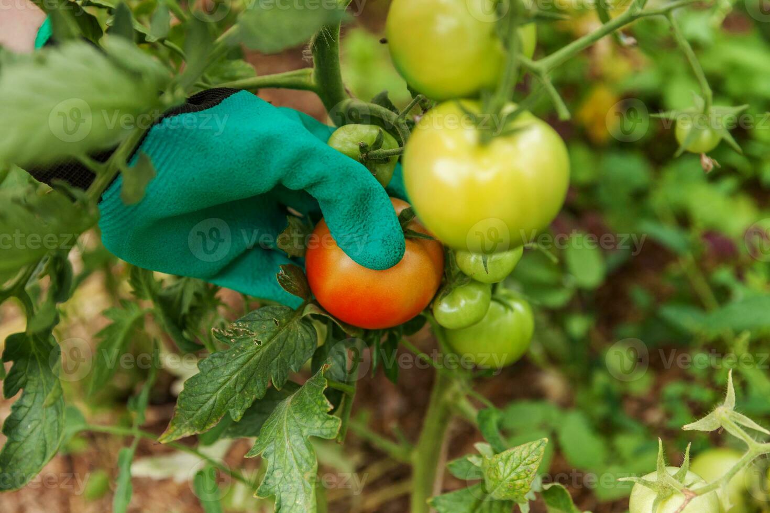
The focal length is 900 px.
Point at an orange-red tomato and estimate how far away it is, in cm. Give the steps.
Position in the image: (373, 285)
Endpoints: (308, 279), (440, 281)
Size in pixels = sqrt((440 - 308)**2 + (281 - 279)**2) = 132 px
Real size ~ 6.9 cm
Distance from the camera = focal length * real size / size in pixels = 900 * 6.9 / 132 = 47.0 cm
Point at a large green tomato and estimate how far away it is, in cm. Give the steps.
Position in the image: (483, 178)
Endpoints: (402, 163), (565, 193)
Size in pixels = sqrt((565 - 402)**2 + (193 - 163)**2) = 166 px
Real size ~ 6.6 cm
Distance from the camera = focal length * real size / size in pixels = 900 * 6.6 / 166 = 35.8 cm
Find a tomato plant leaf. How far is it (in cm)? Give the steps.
Position in the image: (242, 368)
Endpoints: (161, 440), (301, 317)
Size in pixels = sqrt((301 - 161)**2 + (440 - 317)**2) = 186 px
Real size ~ 9.6 cm
Distance from the camera = focal length * real size / size in pixels = 900 * 9.6 / 186 = 46.5 cm
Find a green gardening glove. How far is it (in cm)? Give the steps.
Position in the image: (245, 195)
Endpoints: (104, 193), (388, 200)
Size in pixels = sqrt((388 - 104)**2 + (200 - 193)**2) = 284 px
Real size ~ 14.0 cm
Distance from the camera = focal length * real size / size in pixels = 900 * 14.0 / 284 = 44.4 cm
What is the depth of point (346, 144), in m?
0.452
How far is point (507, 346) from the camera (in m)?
0.530
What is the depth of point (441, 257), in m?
0.487
